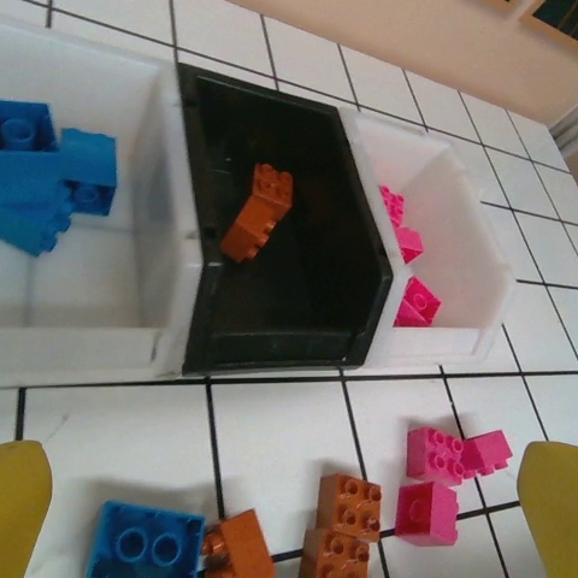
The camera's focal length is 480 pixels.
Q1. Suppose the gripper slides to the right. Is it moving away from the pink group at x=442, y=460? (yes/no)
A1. No

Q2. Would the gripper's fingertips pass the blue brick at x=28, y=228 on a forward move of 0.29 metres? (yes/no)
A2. Yes

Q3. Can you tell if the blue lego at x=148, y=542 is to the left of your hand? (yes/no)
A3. Yes

